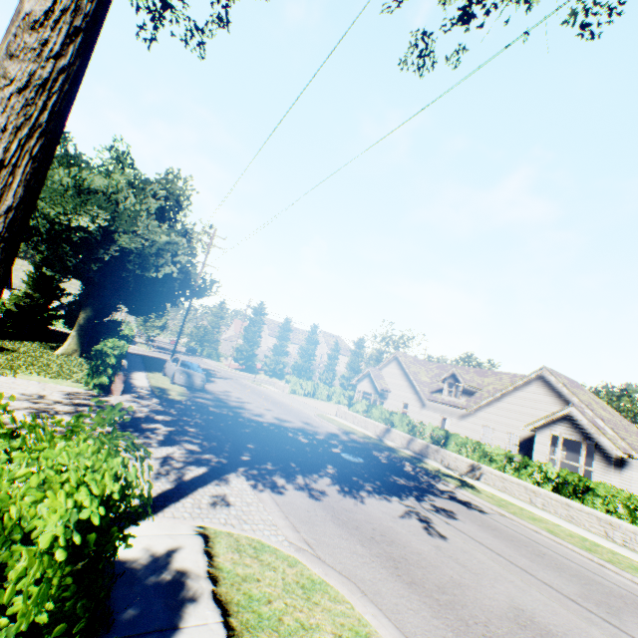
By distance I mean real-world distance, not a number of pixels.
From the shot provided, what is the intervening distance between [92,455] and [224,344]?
7643 cm

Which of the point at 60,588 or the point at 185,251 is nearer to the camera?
the point at 60,588

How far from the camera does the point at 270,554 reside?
506 centimetres

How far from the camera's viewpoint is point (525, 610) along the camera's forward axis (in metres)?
5.61

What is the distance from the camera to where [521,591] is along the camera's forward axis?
622 centimetres

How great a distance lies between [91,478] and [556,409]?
90.9 ft

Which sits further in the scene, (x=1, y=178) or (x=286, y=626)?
(x=286, y=626)

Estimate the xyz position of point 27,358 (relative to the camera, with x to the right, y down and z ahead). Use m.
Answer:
(-14.28, 1.93, 15.62)

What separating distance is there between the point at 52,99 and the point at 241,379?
37.3 meters

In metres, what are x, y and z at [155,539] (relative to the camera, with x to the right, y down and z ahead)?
(-2.41, 3.24, 4.68)

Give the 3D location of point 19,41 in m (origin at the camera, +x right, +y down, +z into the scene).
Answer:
(-2.21, -2.05, 2.36)

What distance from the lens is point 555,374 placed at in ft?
76.5

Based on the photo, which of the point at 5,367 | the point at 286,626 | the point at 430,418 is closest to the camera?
the point at 286,626

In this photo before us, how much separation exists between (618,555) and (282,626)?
38.9ft

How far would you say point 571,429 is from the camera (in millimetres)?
20312

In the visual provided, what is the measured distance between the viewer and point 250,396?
24.6 metres

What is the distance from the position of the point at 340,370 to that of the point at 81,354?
2161 inches

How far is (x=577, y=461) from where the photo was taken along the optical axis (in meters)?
28.3

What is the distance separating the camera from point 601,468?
61.1 ft

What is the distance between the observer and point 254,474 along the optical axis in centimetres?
855

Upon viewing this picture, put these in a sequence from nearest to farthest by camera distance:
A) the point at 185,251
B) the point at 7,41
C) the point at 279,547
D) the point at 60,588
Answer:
the point at 60,588 → the point at 7,41 → the point at 279,547 → the point at 185,251

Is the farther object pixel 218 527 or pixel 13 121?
pixel 218 527

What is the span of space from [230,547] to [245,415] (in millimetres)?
11854
